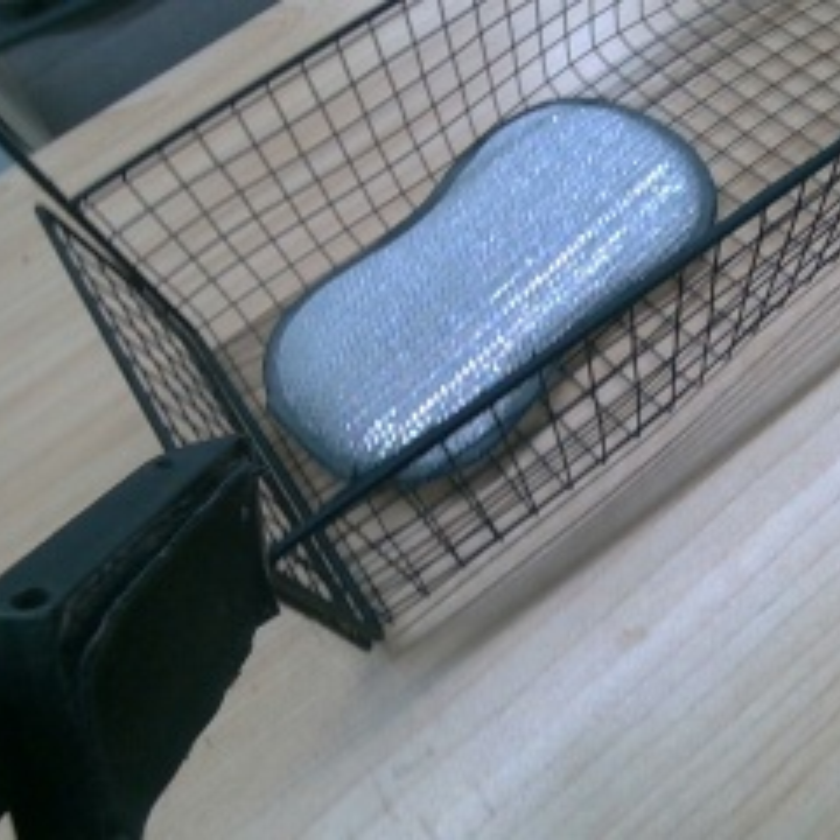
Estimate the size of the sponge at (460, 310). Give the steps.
True size: about 16.7 cm
Edges: (313, 450), (656, 124)
Size in the image = sqrt((656 - 313)^2 + (450 - 124)^2) = 473 px
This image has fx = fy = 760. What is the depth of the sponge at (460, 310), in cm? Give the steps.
Depth = focal length * true size / size in the image = 760 * 16.7 / 473 = 26.8 cm
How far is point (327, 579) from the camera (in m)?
0.23
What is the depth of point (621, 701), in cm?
20.3
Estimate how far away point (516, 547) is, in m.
0.23
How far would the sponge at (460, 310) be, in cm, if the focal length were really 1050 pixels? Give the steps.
Depth = focal length * true size / size in the image = 1050 * 16.7 / 473 = 37.1 cm
